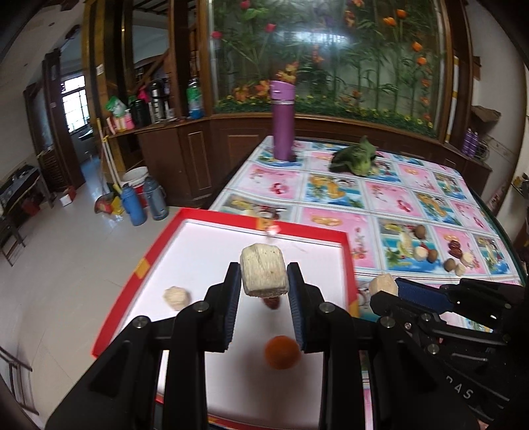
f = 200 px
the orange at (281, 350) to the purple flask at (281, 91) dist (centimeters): 49.8
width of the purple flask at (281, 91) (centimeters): 5.4
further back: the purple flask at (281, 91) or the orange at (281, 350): purple flask
